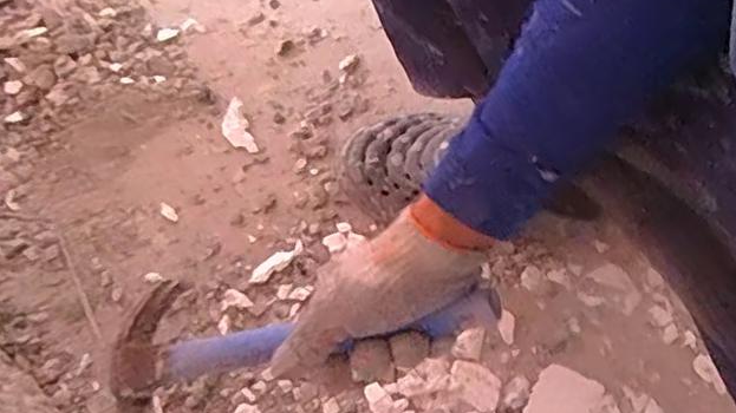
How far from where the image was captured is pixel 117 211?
80.2 cm

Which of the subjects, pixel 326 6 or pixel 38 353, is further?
pixel 326 6

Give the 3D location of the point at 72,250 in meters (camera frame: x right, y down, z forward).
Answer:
(-0.309, 0.047, 0.788)

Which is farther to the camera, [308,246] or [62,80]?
[62,80]

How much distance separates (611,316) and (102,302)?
523mm

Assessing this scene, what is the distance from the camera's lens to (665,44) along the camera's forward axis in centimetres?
35.9

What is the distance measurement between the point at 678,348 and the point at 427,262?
0.34 metres

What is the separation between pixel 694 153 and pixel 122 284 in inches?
23.77

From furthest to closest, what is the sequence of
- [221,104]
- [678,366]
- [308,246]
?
[221,104] → [308,246] → [678,366]

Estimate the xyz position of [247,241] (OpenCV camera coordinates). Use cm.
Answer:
(-12.4, 3.7, 75.8)

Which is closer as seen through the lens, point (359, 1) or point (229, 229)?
point (229, 229)

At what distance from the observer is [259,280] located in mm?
733

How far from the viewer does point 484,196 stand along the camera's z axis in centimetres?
39.6

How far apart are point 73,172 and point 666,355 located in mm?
674

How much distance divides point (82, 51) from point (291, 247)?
1.183ft

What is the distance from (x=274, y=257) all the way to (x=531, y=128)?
41.8 centimetres

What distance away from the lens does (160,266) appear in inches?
30.21

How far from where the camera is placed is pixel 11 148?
2.789 feet

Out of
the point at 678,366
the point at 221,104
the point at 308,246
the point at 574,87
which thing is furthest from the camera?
the point at 221,104

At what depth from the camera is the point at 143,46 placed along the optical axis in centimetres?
88.5

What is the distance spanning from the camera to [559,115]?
1.244 ft

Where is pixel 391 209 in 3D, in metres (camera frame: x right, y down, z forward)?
(0.027, 0.003, 0.709)

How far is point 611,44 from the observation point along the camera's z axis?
14.12 inches
